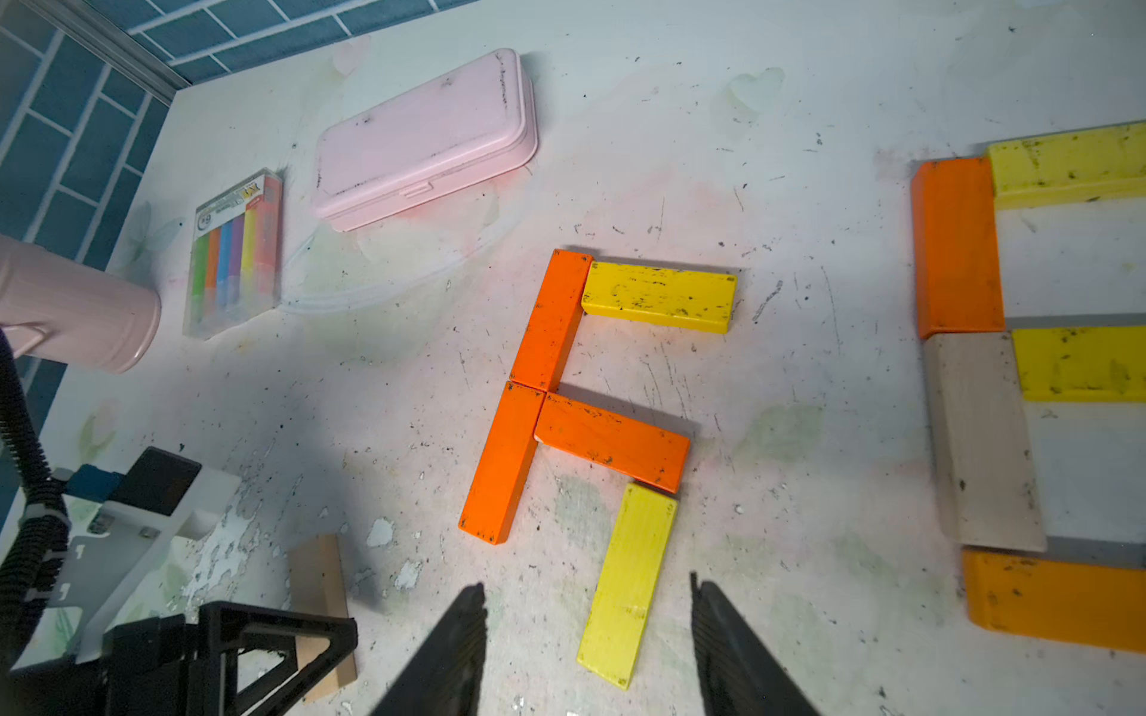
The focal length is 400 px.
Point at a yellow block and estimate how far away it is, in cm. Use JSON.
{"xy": [618, 615], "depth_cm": 21.0}
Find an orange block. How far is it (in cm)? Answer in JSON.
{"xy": [622, 443], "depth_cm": 23.1}
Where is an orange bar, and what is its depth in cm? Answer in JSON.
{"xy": [507, 456], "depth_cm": 24.9}
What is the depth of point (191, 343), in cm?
40.7
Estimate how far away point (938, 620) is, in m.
0.18
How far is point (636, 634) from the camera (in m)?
0.20
